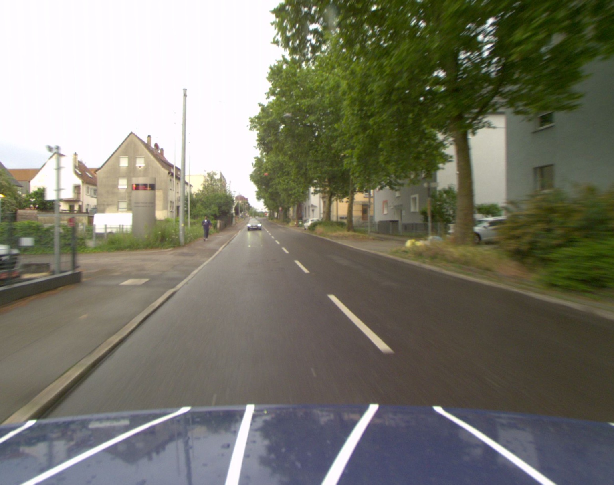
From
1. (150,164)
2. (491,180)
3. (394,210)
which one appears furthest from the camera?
(150,164)

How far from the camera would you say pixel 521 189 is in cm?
1757

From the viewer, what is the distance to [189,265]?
1281 cm

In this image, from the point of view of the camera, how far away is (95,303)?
21.6ft

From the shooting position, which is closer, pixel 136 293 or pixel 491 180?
pixel 136 293

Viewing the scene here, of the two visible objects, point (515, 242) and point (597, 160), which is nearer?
point (515, 242)

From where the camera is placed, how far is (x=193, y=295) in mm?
8057

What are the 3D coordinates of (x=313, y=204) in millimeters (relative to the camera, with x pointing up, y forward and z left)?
(8038, 77617, -569)

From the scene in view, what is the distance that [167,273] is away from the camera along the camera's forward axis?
1087 cm

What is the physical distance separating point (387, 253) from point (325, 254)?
261cm

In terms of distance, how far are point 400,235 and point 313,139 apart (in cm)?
1074

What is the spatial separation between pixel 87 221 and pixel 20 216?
751cm

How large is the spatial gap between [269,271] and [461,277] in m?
5.22

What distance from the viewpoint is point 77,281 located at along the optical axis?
7.99 meters

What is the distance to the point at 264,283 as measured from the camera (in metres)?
9.50

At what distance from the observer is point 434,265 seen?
453 inches

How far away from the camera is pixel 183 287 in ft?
28.9

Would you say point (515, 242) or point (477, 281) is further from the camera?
point (477, 281)

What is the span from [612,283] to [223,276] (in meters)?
8.30

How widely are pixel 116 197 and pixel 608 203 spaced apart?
45.7 m

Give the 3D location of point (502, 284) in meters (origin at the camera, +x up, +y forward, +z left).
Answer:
(-0.87, 8.65, -4.05)

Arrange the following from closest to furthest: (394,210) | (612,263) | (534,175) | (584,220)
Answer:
(612,263) < (584,220) < (534,175) < (394,210)

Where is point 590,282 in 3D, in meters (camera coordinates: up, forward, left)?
(-0.60, 6.61, -4.37)
